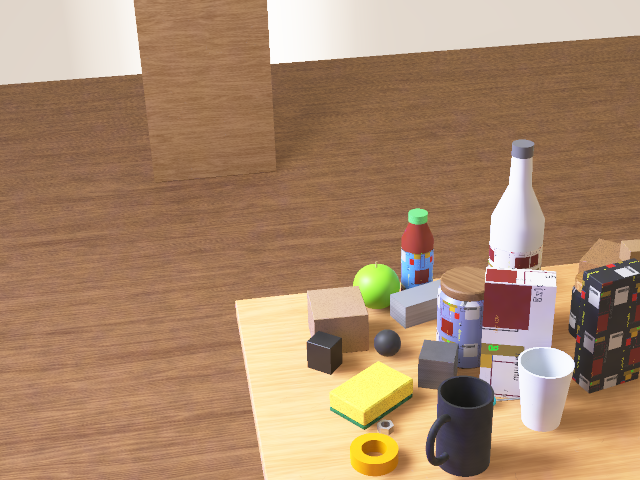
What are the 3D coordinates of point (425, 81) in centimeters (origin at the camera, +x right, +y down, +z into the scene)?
(58.7, -88.2, 543.9)

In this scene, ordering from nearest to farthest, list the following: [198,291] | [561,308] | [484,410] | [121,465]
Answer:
[484,410]
[561,308]
[121,465]
[198,291]

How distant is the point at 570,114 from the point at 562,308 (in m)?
3.56

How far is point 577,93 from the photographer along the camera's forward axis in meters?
5.19

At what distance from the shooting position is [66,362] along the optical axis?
3074mm

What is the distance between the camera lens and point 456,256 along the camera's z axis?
3.62 metres

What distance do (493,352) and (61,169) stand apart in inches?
137.72

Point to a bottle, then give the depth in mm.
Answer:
(416, 251), 1524 mm

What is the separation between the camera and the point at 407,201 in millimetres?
4055

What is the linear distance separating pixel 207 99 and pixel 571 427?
3119 mm

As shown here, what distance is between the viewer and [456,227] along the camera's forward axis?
3.83 m

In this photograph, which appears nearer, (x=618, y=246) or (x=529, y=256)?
(x=529, y=256)

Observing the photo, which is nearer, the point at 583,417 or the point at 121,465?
the point at 583,417

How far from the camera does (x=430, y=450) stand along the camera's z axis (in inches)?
45.47

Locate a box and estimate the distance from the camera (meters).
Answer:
[608,327], 1.295 meters

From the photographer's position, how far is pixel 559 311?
1527 millimetres

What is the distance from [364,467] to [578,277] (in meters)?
0.46

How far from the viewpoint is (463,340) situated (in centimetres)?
136.9

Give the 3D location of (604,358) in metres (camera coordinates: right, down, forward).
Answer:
(0.384, 0.160, 1.318)
